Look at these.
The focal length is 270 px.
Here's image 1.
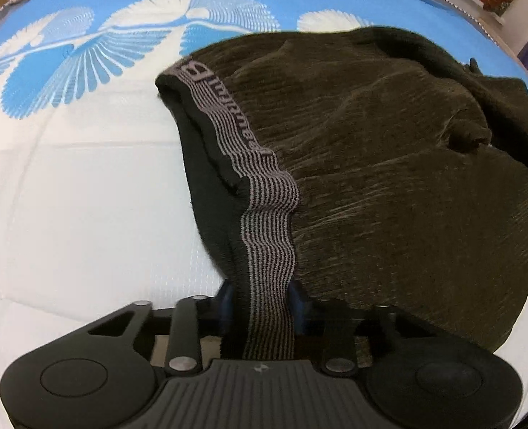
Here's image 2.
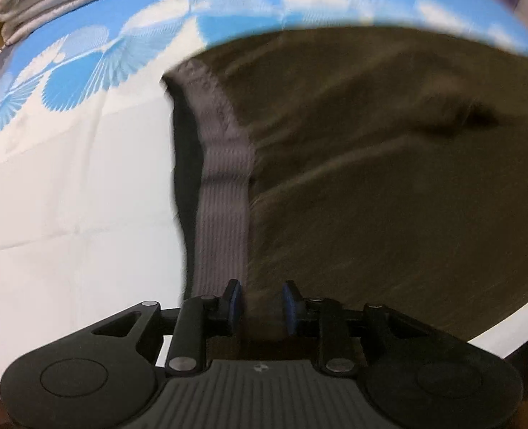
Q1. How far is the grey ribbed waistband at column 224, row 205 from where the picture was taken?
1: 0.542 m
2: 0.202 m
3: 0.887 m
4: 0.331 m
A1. 2

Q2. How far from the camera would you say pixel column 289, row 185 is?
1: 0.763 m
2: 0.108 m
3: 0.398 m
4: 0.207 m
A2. 4

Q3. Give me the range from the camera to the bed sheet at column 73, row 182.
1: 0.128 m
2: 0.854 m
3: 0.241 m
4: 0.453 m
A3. 3

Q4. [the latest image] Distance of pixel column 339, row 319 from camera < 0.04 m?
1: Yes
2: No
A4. 2

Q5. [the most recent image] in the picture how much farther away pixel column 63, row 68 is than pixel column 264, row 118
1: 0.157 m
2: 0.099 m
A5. 2

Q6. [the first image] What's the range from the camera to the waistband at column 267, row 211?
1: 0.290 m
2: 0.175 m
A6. 2

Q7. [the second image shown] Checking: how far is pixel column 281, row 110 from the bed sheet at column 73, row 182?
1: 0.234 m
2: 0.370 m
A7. 1

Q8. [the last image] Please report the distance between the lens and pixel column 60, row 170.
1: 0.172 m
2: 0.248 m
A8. 2

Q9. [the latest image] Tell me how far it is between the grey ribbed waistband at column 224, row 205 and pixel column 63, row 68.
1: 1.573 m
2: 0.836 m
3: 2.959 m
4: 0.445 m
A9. 4

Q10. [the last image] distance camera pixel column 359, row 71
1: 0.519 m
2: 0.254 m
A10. 2

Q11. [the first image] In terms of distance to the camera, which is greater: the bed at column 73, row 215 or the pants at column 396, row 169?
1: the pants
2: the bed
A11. 1

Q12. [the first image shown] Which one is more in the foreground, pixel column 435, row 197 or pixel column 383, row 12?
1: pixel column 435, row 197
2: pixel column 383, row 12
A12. 1

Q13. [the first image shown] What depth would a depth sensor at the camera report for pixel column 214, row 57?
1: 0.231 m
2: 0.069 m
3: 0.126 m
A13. 1

